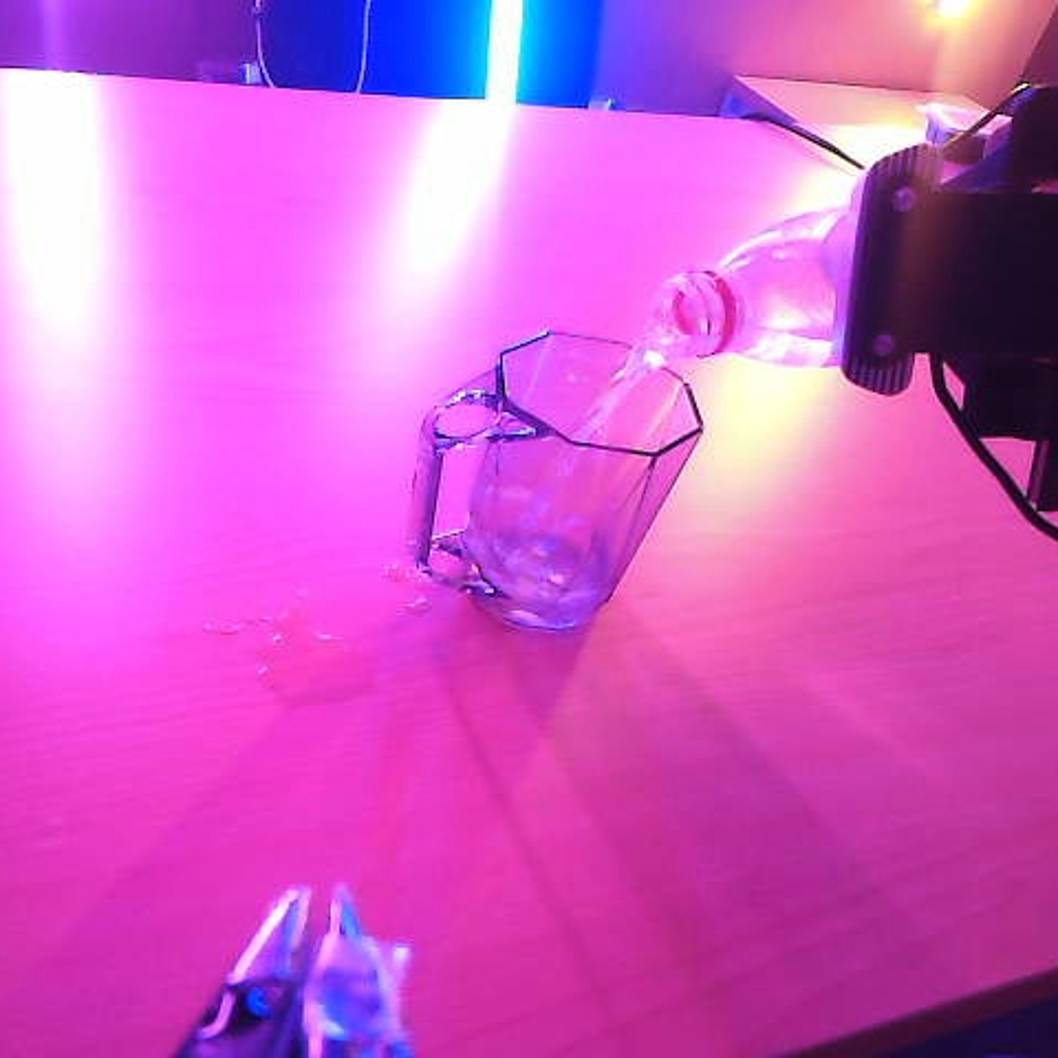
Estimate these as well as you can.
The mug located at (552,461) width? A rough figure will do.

Just about 10 centimetres.

